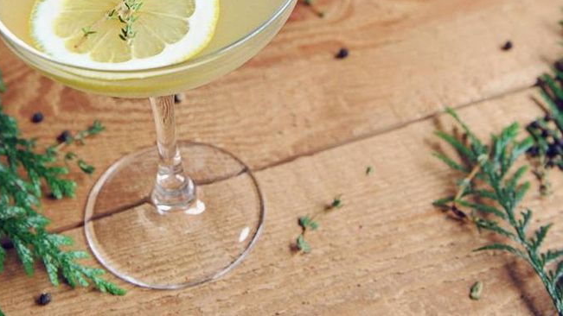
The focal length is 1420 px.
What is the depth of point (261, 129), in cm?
51.2
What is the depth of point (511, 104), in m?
0.518
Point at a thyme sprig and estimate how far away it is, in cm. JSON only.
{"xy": [127, 8], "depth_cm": 42.6}
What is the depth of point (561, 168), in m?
0.494
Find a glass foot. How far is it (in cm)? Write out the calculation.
Position in the image: (175, 230)
Endpoints: (86, 234), (263, 205)
Size in pixels = √((263 - 86)² + (234 - 205)²) = 179 px
Actual size ≈ 6.2 cm
Distance = focal length · actual size / size in pixels = 1420 · 6.2 / 179 = 49.2 cm
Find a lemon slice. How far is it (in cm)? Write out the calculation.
Position in the image: (153, 23)
Endpoints: (30, 23), (217, 4)
Size in pixels = √((217 - 30)² + (23 - 4)²) = 188 px
Actual size ≈ 5.7 cm
Distance = focal length · actual size / size in pixels = 1420 · 5.7 / 188 = 43.1 cm
